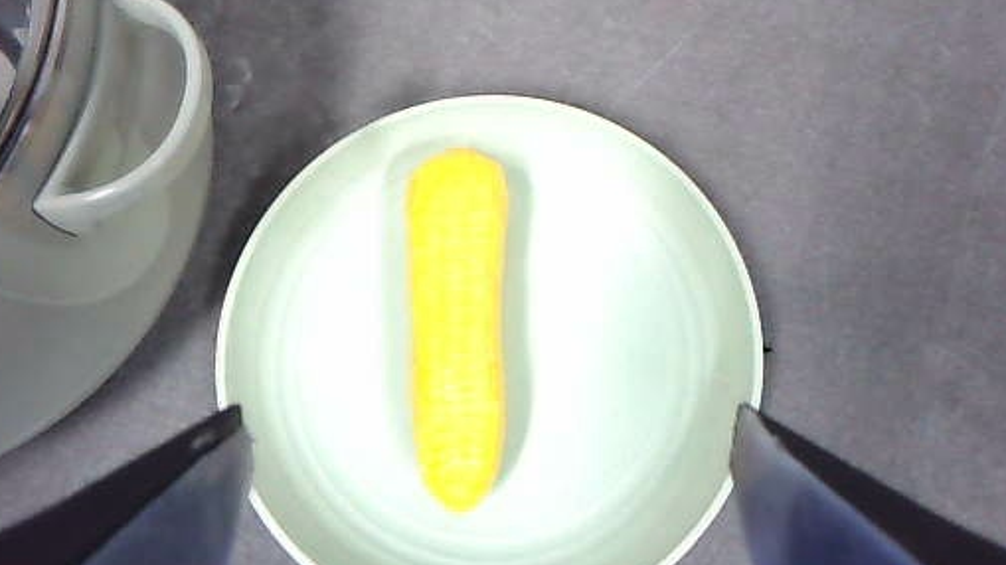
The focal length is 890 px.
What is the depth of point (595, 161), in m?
0.358
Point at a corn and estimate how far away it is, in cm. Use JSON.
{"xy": [455, 330], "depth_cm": 31.6}
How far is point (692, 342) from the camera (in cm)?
34.4
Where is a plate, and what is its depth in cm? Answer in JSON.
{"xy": [635, 281], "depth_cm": 35.3}
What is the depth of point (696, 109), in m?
0.381
